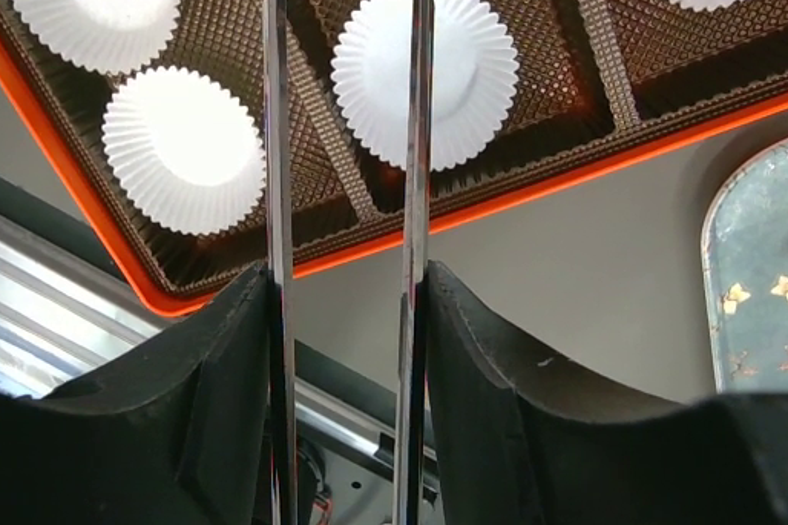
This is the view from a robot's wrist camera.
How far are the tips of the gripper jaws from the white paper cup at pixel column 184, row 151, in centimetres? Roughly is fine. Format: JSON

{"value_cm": 15}

